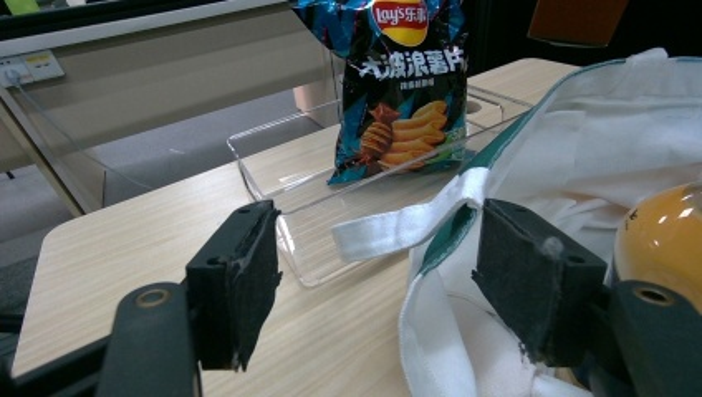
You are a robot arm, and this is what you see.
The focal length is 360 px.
How far is the chips bag located at (406, 90) from where the picture was taken? Round it. Around 13 in
Of the two, the spot at (666, 273) and the spot at (148, 40), which one is farther back? The spot at (148, 40)
Between the chips bag located at (406, 90) and the spot at (58, 343), how far is it? Round it. Around 14 in
Say the depth of the spot at (225, 78). Round it. Around 58 in
What's the range from the camera to the spot at (376, 354)? Round it. Around 10 in
